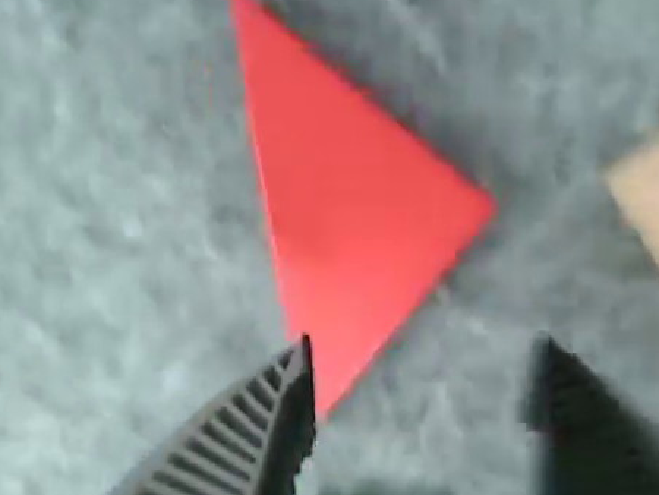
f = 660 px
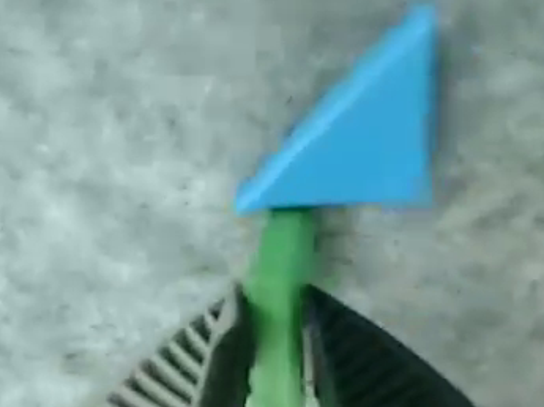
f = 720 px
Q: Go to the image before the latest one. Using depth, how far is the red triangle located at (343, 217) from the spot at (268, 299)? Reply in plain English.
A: Somewhere around 2.6 centimetres.
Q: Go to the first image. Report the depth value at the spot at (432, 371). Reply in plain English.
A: That's 14.8 centimetres.
